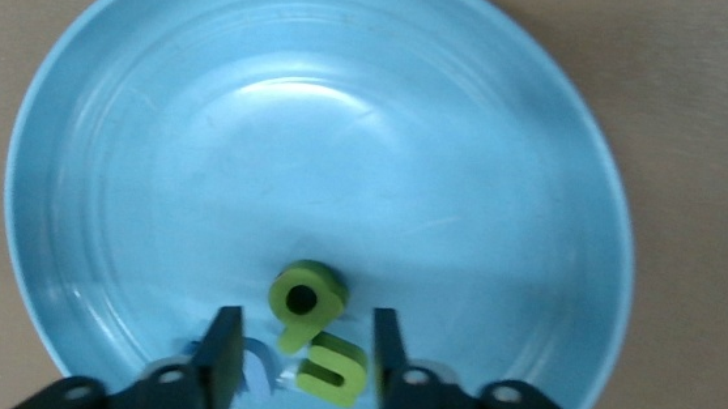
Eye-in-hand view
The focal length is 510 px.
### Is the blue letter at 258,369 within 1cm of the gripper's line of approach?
no

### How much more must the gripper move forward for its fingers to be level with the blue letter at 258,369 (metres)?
Estimated 0.02m.

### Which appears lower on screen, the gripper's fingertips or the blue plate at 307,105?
In the frame, the gripper's fingertips appear lower than the blue plate at 307,105.

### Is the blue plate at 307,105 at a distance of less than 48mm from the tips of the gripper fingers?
no

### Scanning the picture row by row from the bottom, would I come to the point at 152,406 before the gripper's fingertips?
Yes.

